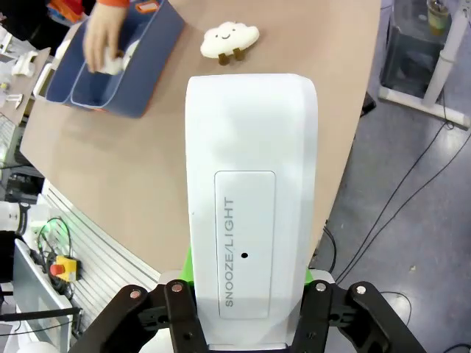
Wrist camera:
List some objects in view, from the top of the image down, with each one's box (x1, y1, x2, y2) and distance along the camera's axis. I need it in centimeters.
- blue storage bin: [58, 0, 184, 117]; 45.7 cm
- white cloud plush toy: [200, 22, 259, 65]; 41.4 cm

